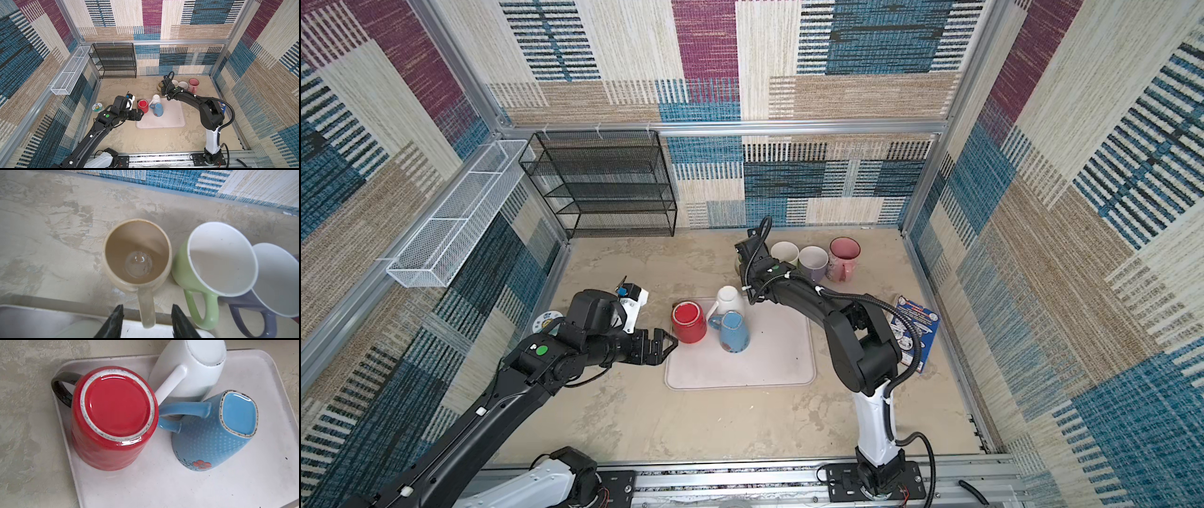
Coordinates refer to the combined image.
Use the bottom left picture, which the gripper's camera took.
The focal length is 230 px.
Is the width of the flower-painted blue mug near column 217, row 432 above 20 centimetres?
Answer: no
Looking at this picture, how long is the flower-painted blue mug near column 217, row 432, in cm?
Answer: 11.1 centimetres
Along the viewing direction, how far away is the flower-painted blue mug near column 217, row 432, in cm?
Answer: 24.3 centimetres
